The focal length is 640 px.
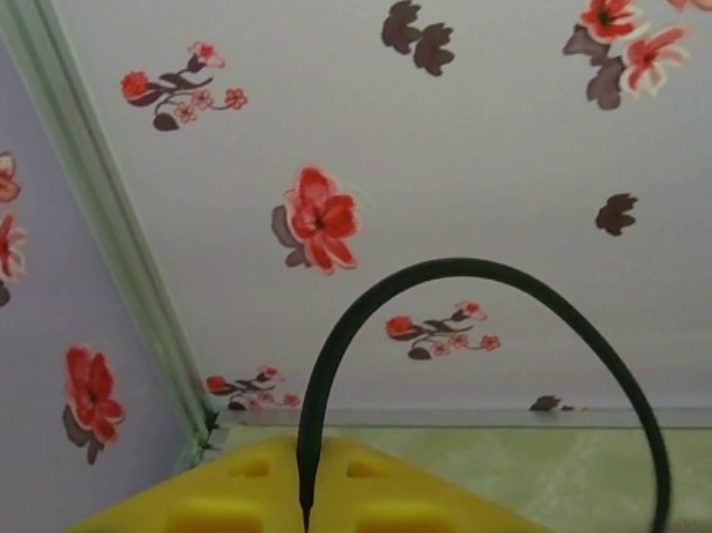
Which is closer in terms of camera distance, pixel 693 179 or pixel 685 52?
pixel 685 52

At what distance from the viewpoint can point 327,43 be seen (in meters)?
0.515

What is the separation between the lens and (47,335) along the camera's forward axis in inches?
21.42

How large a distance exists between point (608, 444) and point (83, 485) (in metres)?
0.500

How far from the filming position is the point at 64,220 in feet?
1.867

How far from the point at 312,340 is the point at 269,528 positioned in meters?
0.643

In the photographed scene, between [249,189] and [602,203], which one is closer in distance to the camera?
[602,203]

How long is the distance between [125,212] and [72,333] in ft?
0.431

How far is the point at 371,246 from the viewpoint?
2.042 feet

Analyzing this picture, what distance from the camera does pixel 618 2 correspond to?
47.4 cm

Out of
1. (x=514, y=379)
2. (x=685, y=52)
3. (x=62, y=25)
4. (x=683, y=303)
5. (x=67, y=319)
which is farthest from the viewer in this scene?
(x=514, y=379)

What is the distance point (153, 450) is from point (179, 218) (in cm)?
26.9

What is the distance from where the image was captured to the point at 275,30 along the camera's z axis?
51.4cm

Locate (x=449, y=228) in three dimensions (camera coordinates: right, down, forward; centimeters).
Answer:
(8.5, -3.6, 60.0)

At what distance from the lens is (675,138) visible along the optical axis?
20.75 inches

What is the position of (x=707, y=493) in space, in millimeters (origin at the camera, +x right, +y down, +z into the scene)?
(303, 195, 586)

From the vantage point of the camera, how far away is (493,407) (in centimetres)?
71.8

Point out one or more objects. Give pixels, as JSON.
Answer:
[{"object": "black cable", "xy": [481, 268]}]
